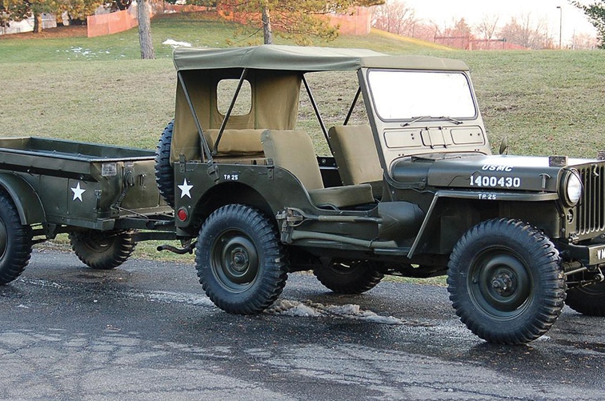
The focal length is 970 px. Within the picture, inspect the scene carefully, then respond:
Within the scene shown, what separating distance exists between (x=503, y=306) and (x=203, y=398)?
2214mm

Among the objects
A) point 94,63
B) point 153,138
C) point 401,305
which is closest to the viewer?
point 401,305

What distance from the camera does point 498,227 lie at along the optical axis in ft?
21.3

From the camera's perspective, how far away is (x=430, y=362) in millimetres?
6285

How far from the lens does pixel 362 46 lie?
166 ft

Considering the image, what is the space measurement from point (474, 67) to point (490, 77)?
1551 mm

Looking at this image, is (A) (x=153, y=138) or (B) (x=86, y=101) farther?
(B) (x=86, y=101)

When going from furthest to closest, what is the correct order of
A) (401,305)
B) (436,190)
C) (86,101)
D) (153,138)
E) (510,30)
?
(510,30) > (86,101) > (153,138) > (401,305) > (436,190)

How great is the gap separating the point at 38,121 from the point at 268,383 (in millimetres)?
17836

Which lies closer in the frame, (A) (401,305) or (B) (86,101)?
(A) (401,305)

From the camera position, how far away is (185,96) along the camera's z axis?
8.31 meters

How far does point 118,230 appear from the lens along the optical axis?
8.97 meters

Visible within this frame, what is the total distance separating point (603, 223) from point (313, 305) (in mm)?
2523

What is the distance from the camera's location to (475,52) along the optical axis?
28.2m

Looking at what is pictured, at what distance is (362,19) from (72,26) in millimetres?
17821

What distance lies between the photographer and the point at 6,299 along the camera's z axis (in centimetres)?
840

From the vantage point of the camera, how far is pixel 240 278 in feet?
25.4

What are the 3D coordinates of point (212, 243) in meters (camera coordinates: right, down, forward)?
(-0.73, 0.35, 7.86)

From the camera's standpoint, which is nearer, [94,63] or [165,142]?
[165,142]

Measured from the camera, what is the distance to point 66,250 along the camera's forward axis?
11315mm

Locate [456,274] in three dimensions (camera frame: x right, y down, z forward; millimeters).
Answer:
(1053, 503, 6630)

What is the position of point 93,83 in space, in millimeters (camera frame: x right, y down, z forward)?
(-5795, -3235, 26588)

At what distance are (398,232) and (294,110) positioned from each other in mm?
2550
